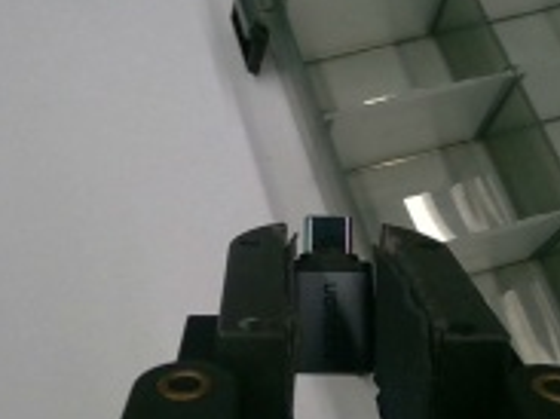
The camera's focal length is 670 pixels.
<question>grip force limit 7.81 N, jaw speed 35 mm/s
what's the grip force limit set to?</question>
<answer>7.81 N</answer>
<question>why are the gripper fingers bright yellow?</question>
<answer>They're not yellow, they're black.</answer>
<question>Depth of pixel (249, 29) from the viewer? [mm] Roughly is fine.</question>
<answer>233</answer>
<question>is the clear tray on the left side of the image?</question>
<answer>No, it's on the right side.</answer>
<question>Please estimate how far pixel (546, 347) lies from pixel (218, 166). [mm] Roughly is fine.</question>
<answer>126</answer>
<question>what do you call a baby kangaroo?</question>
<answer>a joey</answer>
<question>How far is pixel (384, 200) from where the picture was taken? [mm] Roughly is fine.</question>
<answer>236</answer>
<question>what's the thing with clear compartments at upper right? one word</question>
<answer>Organizer</answer>
